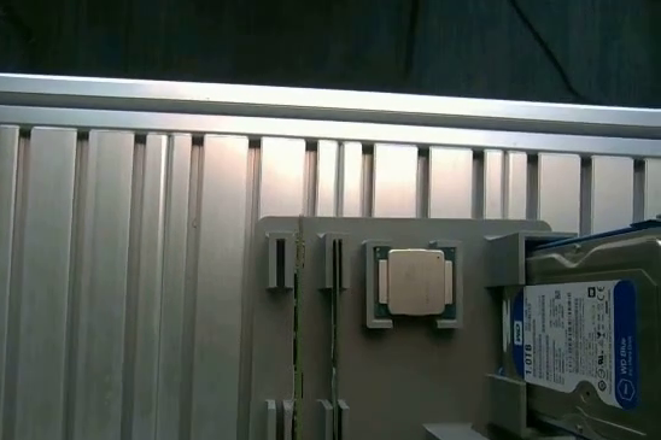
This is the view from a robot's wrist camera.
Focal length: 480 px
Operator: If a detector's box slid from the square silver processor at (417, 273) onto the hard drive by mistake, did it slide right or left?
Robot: right
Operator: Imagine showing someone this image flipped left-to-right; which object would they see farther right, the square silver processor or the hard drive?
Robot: the square silver processor
